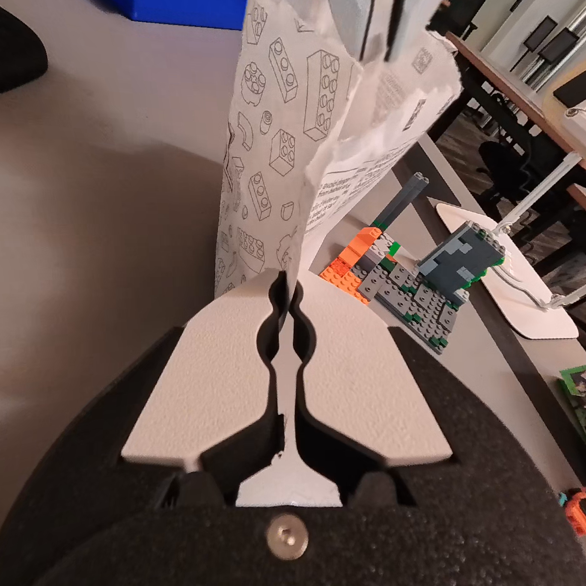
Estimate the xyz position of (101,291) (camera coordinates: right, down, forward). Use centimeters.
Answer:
(-11.4, -0.1, 20.3)

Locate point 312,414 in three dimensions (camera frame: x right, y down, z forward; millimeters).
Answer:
(4, 25, 72)

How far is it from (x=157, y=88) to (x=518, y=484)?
0.423 meters

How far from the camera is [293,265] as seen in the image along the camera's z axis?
12.4 centimetres

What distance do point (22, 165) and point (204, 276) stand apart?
0.457 ft

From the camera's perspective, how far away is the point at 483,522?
0.055 metres

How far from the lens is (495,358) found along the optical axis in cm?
35.5

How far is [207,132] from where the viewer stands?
13.80 inches

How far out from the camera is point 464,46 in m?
1.903

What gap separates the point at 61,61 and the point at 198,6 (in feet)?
0.819

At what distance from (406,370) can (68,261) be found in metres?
0.205

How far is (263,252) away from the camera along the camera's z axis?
6.25 inches

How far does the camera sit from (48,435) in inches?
6.00

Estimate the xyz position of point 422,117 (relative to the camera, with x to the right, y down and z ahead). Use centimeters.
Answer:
(4.8, -6.5, 13.0)

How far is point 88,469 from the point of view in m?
0.061

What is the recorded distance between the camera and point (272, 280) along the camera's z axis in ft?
0.384
